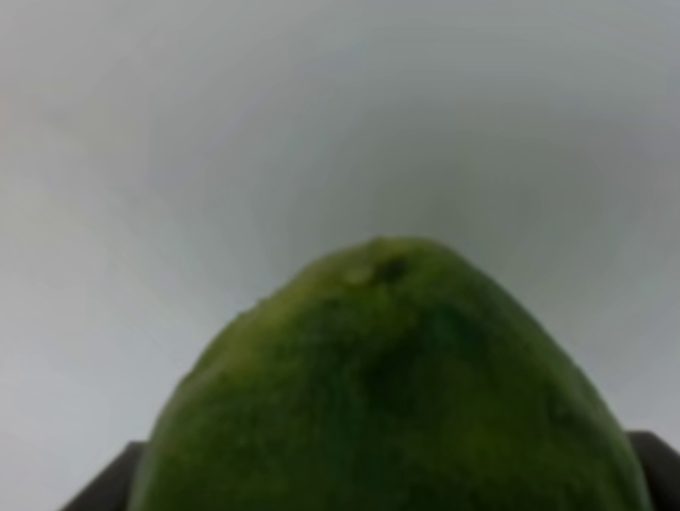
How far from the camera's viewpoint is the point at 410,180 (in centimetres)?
15.8

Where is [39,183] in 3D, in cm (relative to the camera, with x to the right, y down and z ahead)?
(-5.3, -1.3, 15.8)

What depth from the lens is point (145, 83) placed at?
0.152m

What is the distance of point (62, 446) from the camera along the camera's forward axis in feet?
0.581

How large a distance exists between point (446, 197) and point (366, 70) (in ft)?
0.090

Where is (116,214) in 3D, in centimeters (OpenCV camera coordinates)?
(-4.1, -0.7, 16.0)

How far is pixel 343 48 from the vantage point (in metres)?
0.149

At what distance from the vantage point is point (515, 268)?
6.47 inches

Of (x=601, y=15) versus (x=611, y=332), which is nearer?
(x=601, y=15)

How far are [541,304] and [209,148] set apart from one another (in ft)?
0.227

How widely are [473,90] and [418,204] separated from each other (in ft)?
0.074

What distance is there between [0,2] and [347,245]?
71 mm

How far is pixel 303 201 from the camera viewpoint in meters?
0.159

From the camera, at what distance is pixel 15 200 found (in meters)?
0.159

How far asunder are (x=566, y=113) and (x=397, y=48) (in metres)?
0.032

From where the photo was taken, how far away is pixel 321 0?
14.7 cm

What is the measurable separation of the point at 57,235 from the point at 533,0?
9.4 centimetres

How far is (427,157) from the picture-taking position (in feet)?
0.513

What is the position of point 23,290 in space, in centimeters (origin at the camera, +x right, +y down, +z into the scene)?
(-5.9, 0.7, 16.5)
